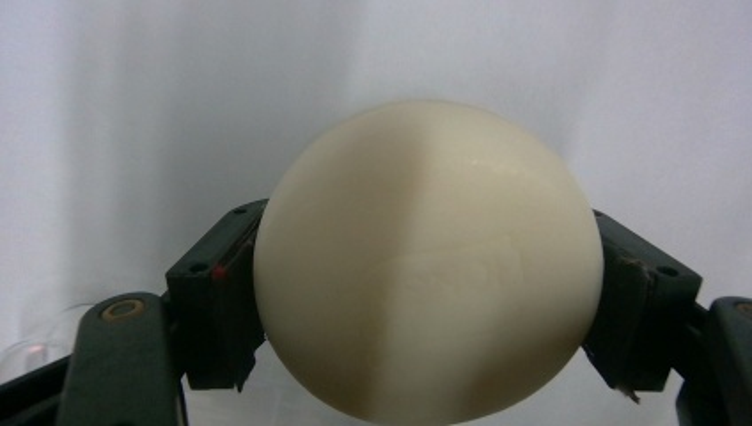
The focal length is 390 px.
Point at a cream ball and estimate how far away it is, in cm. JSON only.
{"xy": [430, 260], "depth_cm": 6.9}
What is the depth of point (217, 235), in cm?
8.0
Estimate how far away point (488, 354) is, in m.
0.07
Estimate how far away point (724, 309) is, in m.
0.06
